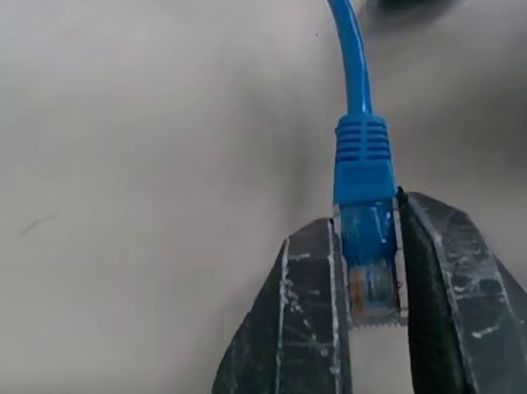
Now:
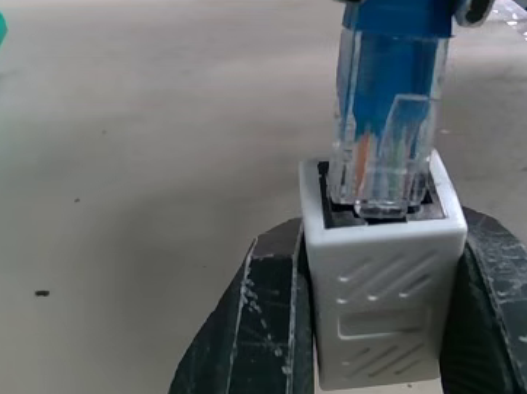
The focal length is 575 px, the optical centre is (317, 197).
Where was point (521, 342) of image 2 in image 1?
on the gripper
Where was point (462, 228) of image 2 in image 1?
moved
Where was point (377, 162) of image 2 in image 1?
moved
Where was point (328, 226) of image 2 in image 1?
moved
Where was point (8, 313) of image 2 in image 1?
out of view
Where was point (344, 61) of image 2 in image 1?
moved
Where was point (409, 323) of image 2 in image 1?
moved
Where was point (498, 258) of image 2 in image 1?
on the gripper
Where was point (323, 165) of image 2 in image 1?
on the gripper
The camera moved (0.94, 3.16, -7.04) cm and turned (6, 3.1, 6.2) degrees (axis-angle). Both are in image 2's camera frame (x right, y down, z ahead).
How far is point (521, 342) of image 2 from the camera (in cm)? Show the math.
Match in image 1: it moves with the camera, so can't triangulate
Depth ~ 6.3 cm
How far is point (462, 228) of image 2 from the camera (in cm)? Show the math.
Match in image 1: it moved, so can't triangulate
Depth ~ 7.6 cm
